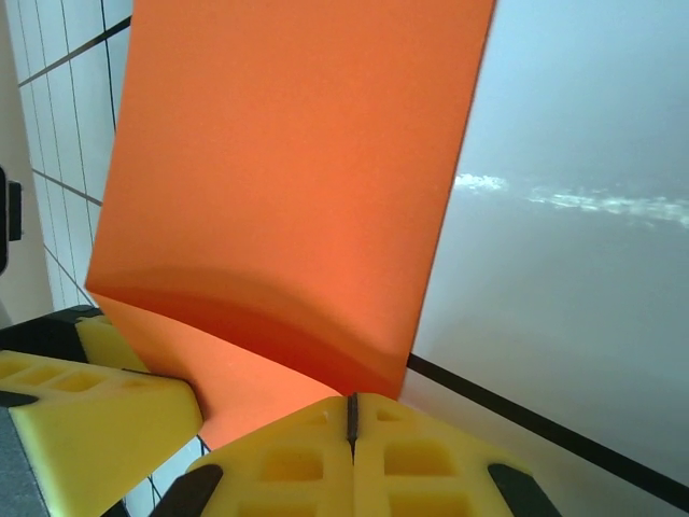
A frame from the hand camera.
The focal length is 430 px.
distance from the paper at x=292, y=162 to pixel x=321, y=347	5.1 cm
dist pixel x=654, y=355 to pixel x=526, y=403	2.3 cm
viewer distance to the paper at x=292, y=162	11.4 cm
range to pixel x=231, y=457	6.6 cm
